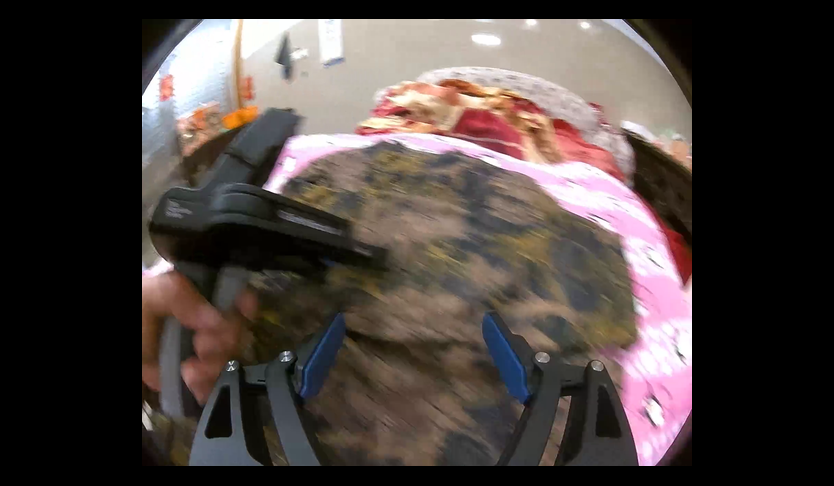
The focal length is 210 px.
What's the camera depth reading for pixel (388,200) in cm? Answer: 25.0
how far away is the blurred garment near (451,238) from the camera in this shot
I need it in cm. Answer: 20.3
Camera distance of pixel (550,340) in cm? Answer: 12.0
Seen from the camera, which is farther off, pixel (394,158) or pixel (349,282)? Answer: pixel (394,158)
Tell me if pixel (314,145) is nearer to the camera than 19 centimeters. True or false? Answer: false
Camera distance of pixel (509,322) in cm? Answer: 13.9
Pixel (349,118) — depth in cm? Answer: 123.9
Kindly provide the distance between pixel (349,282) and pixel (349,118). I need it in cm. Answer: 152.5
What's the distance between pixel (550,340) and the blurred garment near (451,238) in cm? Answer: 13.0
